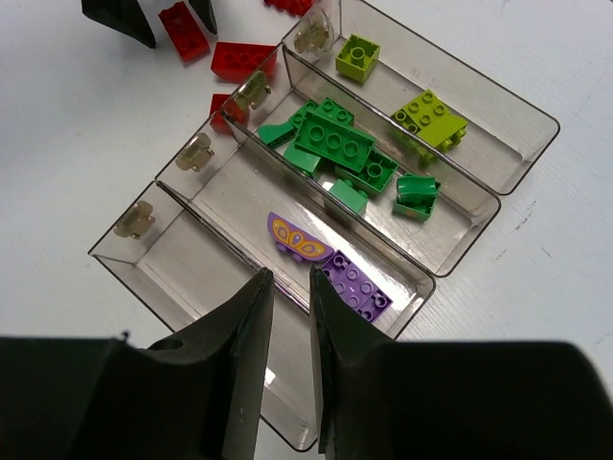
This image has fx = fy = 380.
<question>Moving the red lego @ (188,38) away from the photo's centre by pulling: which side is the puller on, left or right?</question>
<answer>left</answer>
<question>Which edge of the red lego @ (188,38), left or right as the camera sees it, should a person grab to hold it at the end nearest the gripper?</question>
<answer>right</answer>
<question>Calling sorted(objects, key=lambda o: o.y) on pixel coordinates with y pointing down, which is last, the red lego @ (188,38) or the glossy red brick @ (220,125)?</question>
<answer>the glossy red brick</answer>
